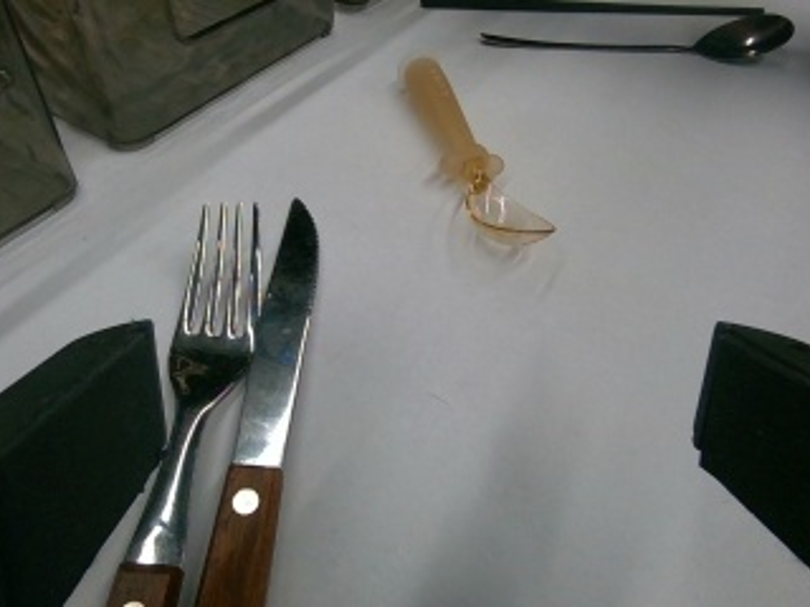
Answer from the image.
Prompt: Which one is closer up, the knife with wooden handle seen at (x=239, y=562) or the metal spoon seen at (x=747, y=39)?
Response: the knife with wooden handle

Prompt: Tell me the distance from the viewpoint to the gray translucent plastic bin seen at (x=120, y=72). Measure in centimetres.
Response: 19.6 cm

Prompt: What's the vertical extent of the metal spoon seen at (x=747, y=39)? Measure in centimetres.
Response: 2.1 cm

